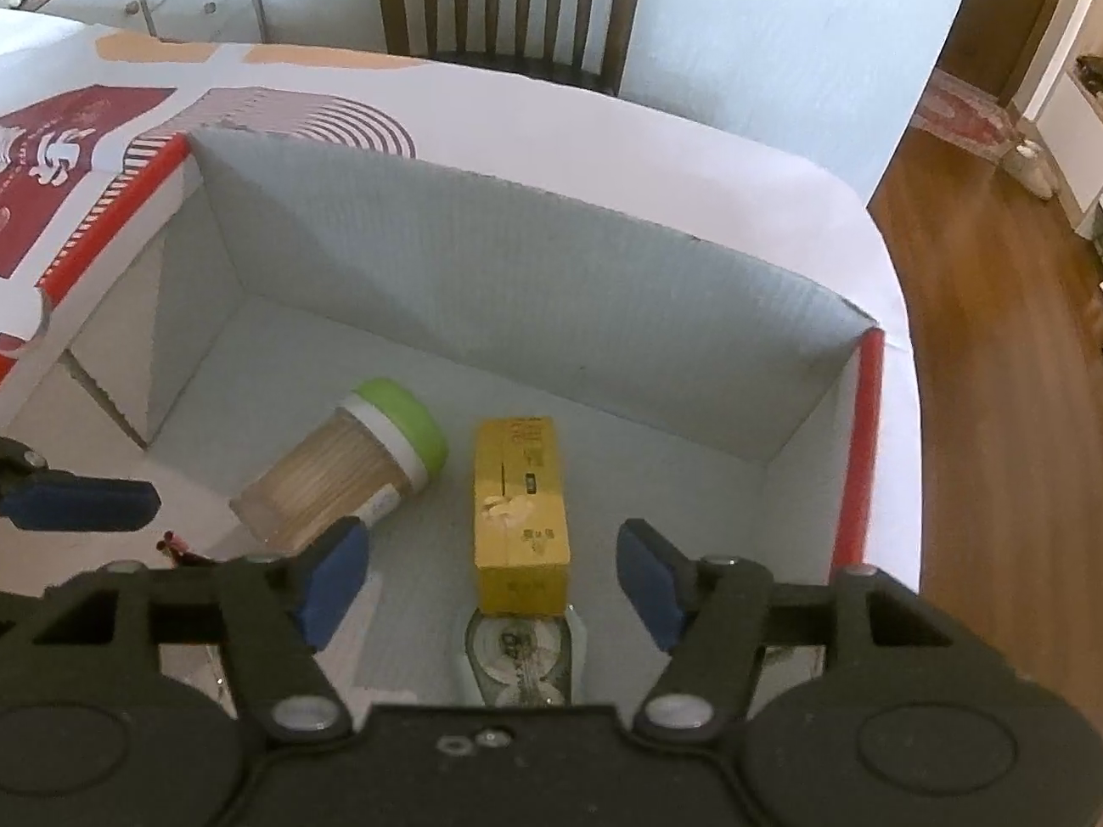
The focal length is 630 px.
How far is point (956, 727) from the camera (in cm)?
4.5
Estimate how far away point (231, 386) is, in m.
0.289
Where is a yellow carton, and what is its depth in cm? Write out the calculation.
Location: (520, 499)
Opposite edges: (476, 517), (565, 516)
Size in pixels = √((565 − 476)² + (517 − 516)²) = 89 px
True size ≈ 3.0 cm
Depth = focal length × true size / size in pixels = 630 × 3.0 / 89 = 21.2 cm
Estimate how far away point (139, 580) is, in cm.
7.9
